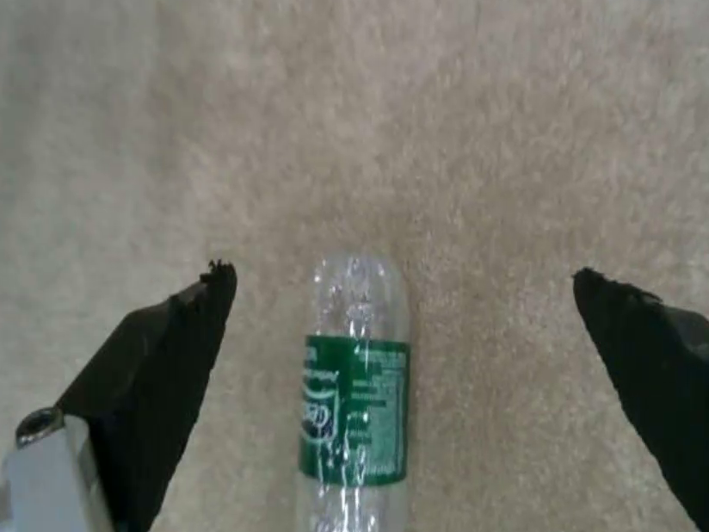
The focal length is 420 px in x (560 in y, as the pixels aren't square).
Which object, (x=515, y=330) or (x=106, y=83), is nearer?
(x=515, y=330)

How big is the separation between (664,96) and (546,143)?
77mm

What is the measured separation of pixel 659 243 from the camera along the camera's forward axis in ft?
0.80

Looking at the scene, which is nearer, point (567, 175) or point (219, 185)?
point (567, 175)

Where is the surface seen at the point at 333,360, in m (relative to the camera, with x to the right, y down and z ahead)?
(-0.010, 0.035, 0.206)

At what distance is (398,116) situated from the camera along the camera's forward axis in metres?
0.29

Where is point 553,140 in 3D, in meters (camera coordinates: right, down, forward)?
(0.130, -0.061, 0.268)

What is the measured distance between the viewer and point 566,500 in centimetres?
22.7

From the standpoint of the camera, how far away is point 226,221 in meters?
0.30

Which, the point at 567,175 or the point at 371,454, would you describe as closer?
the point at 371,454

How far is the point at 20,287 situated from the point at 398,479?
0.30 metres

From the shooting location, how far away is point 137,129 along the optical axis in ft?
1.08

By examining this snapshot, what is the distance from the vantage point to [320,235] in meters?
0.28

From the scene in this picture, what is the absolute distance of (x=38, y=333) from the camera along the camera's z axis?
0.31 m

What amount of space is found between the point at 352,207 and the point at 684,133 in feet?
0.70

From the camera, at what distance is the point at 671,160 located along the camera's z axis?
0.25m

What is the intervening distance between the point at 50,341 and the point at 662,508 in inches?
15.78

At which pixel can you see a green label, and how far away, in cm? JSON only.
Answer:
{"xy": [355, 399], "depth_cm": 20.0}
